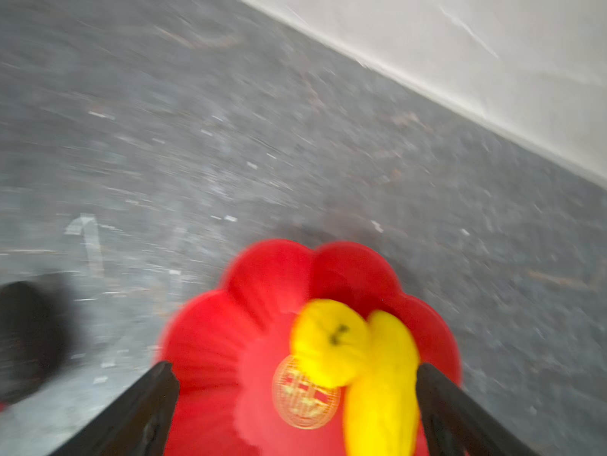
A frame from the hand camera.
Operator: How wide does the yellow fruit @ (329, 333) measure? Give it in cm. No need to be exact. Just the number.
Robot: 6
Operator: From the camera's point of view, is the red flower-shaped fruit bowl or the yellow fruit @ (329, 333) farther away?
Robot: red flower-shaped fruit bowl
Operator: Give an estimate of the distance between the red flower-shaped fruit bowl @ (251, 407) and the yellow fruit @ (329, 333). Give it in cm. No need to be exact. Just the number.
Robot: 10
